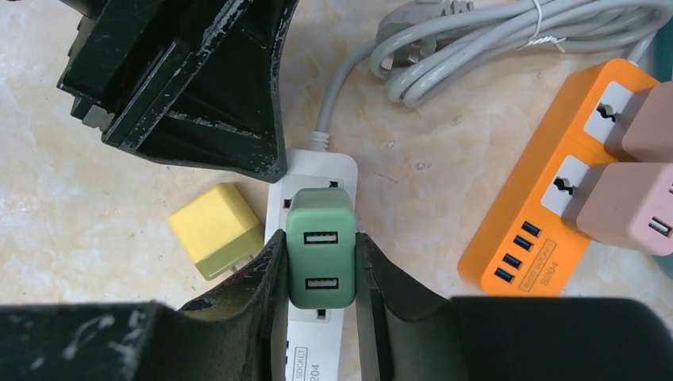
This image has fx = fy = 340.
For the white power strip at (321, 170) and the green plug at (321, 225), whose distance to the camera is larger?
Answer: The white power strip.
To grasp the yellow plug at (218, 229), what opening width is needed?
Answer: 4.2 centimetres.
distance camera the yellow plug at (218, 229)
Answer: 19.3 centimetres.
